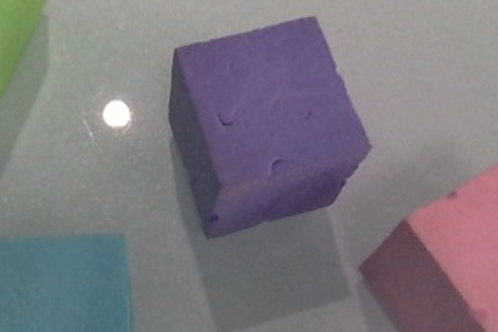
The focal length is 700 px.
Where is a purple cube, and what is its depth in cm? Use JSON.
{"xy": [268, 126], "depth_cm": 24.5}
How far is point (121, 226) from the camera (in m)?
0.295
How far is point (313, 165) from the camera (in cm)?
24.4
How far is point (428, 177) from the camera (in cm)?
30.3
